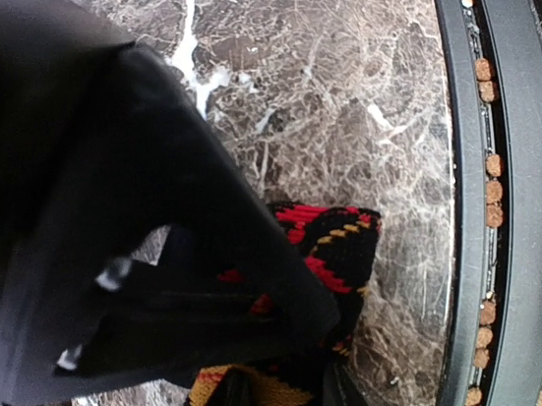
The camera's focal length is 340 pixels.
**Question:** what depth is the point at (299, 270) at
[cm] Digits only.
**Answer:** 6.6

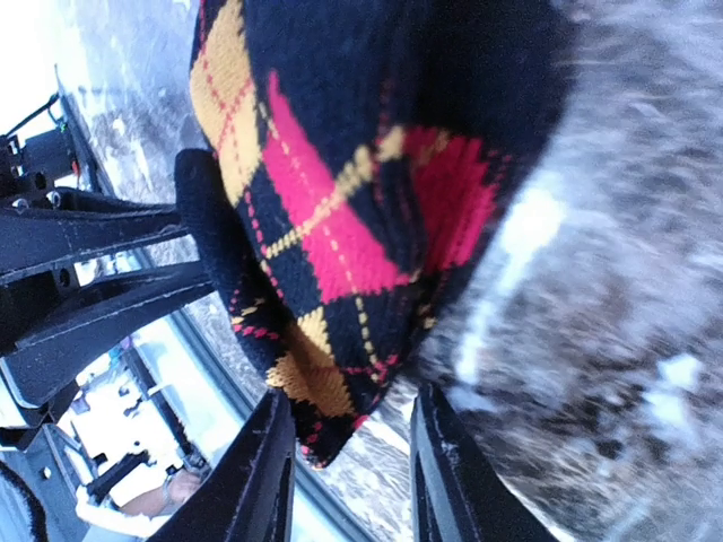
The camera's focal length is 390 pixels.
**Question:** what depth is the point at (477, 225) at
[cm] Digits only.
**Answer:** 6.1

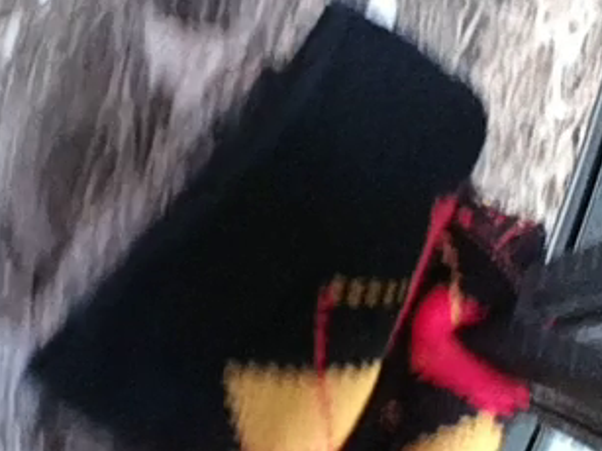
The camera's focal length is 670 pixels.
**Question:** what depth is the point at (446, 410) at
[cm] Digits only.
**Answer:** 12.1

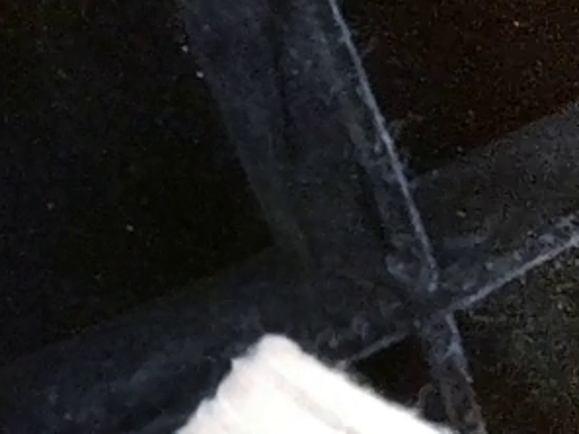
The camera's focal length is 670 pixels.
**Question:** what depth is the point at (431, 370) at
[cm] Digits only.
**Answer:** 7.7

